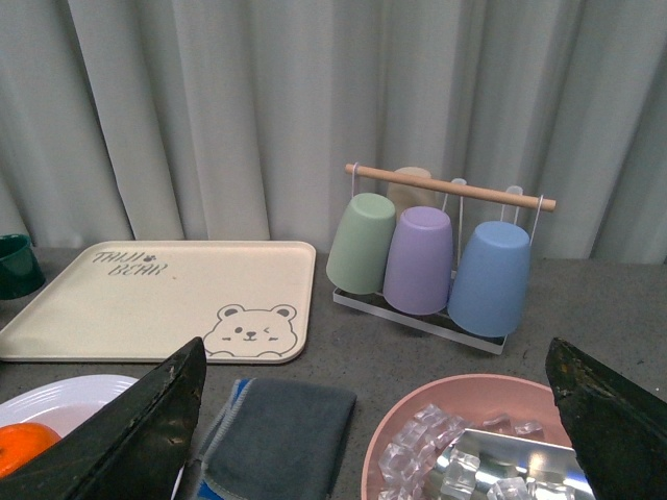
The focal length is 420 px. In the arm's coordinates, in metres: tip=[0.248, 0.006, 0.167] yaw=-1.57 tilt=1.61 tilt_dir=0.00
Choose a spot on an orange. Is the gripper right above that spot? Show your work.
Orange: pixel (26, 440)
Going straight down, the gripper lands: below the image
Error right in the image ≈ -0.271 m
Error up in the image ≈ 0.153 m
Image right, in the arm's axes = (cos(yaw), sin(yaw)) = (cos(-1.57), sin(-1.57)) = (0.001, -1.000)
Image up, in the arm's axes = (-sin(yaw), cos(yaw)) = (1.000, 0.001)
Move = error right * image right + error up * image up = -0.271 * (0.001, -1.000) + 0.153 * (1.000, 0.001) = (0.153, 0.271) m
Goal = tip + move = (0.248, 0.006) + (0.153, 0.271) = (0.401, 0.277) m
Distance to move = sqrt(0.153^2 + 0.271^2) = 0.311 m
Lined up (within 0.02 m)? 0.311 >= 0.02, so no
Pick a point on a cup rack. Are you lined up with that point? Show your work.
Cup rack: pixel (439, 323)
Going straight down, the gripper lands: below the image
Error right in the image ≈ 0.111 m
Error up in the image ≈ 0.330 m
Image right, in the arm's axes = (cos(yaw), sin(yaw)) = (cos(-1.57), sin(-1.57)) = (0.001, -1.000)
Image up, in the arm's axes = (-sin(yaw), cos(yaw)) = (1.000, 0.001)
Move = error right * image right + error up * image up = 0.111 * (0.001, -1.000) + 0.330 * (1.000, 0.001) = (0.330, -0.111) m
Goal = tip + move = (0.248, 0.006) + (0.330, -0.111) = (0.578, -0.105) m
Distance to move = sqrt(0.330^2 + (-0.111)^2) = 0.348 m
Lined up (within 0.02 m)? 0.348 >= 0.02, so no
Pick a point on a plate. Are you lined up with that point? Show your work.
Plate: pixel (477, 396)
Going straight down, the gripper lands: below the image
Error right in the image ≈ 0.101 m
Error up in the image ≈ 0.162 m
Image right, in the arm's axes = (cos(yaw), sin(yaw)) = (cos(-1.57), sin(-1.57)) = (0.001, -1.000)
Image up, in the arm's axes = (-sin(yaw), cos(yaw)) = (1.000, 0.001)
Move = error right * image right + error up * image up = 0.101 * (0.001, -1.000) + 0.162 * (1.000, 0.001) = (0.162, -0.101) m
Goal = tip + move = (0.248, 0.006) + (0.162, -0.101) = (0.410, -0.095) m
Distance to move = sqrt(0.162^2 + (-0.101)^2) = 0.191 m
Lined up (within 0.02 m)? 0.191 >= 0.02, so no
